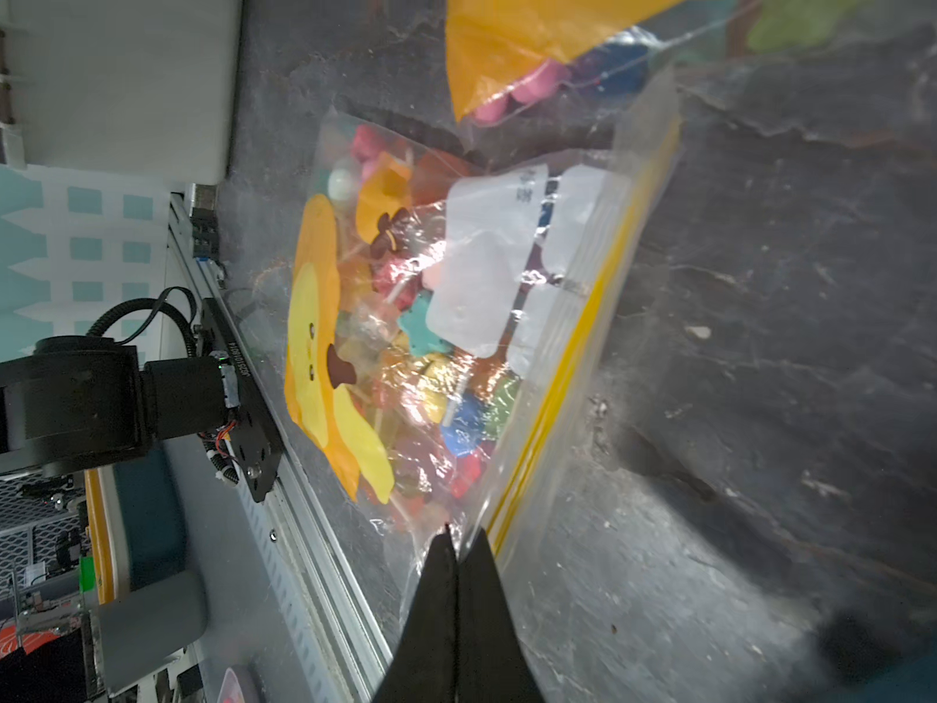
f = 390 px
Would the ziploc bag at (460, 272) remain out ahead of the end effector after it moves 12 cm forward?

no

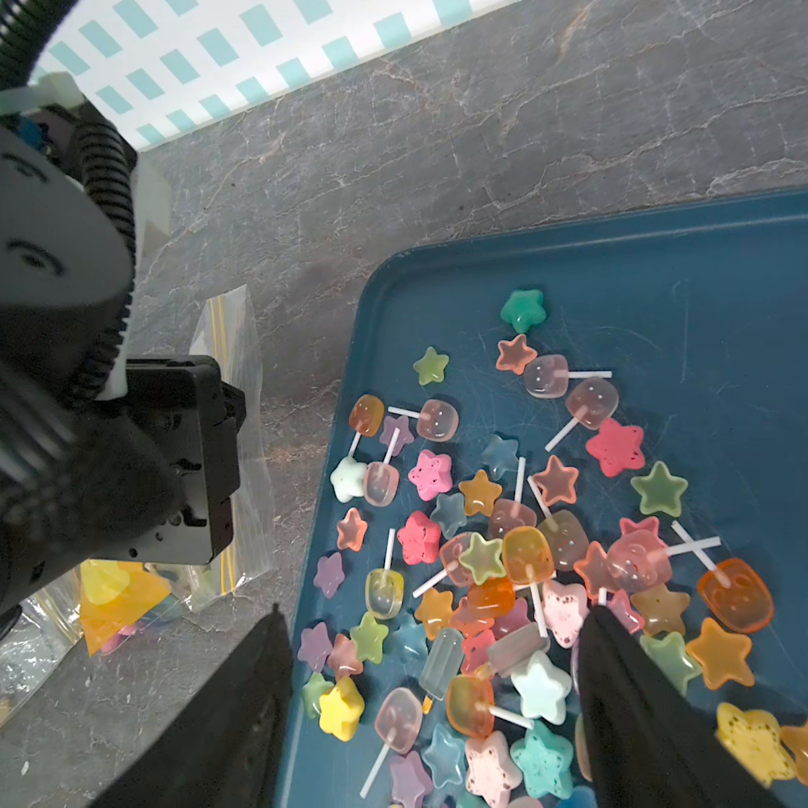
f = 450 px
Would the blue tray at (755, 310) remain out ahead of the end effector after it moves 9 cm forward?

yes

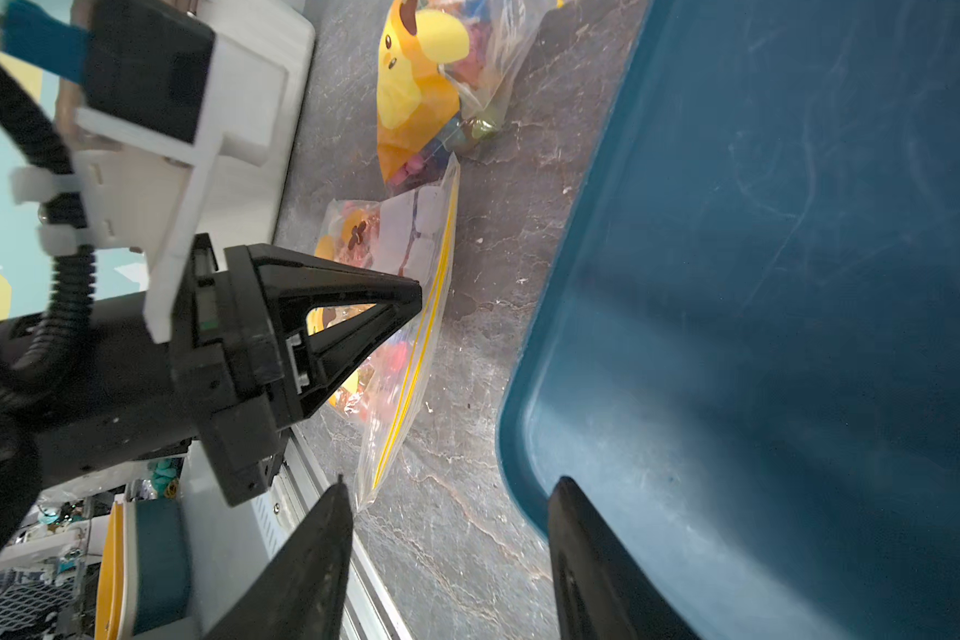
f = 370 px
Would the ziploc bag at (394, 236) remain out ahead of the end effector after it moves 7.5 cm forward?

yes

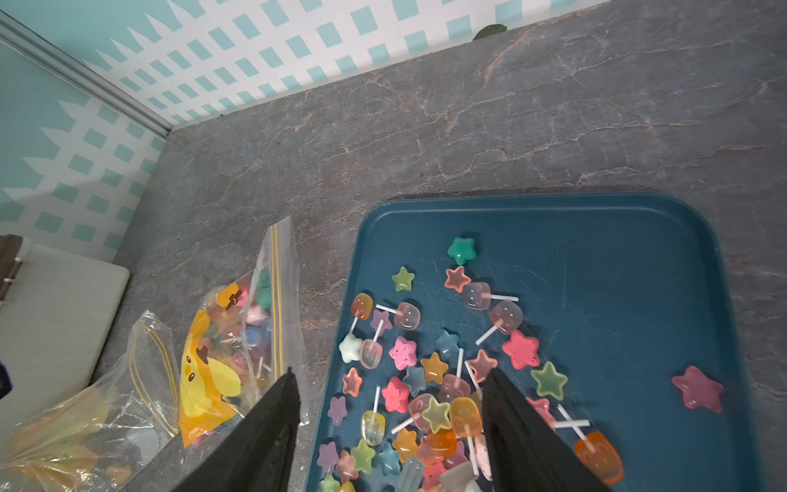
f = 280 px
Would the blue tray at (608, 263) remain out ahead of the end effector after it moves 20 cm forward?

no

